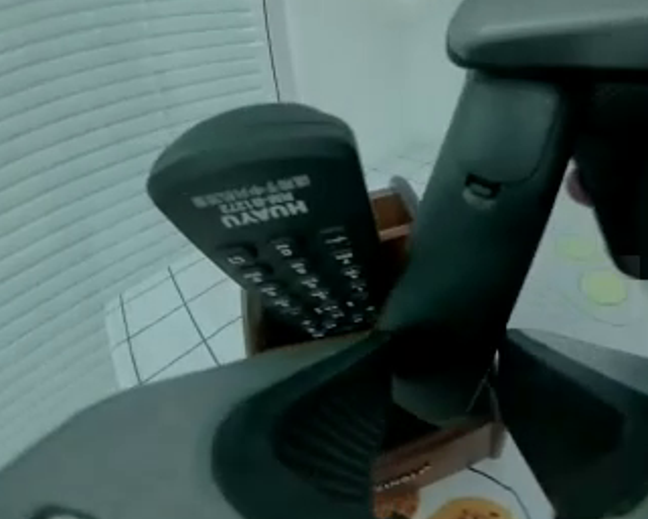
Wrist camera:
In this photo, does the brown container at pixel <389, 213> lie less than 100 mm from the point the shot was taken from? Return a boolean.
false

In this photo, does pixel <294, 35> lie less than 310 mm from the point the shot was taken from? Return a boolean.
false

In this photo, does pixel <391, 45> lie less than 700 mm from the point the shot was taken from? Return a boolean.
true

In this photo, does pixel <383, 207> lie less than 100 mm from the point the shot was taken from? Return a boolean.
false

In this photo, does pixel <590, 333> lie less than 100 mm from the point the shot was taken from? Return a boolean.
false

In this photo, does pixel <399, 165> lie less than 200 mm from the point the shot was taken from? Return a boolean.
false

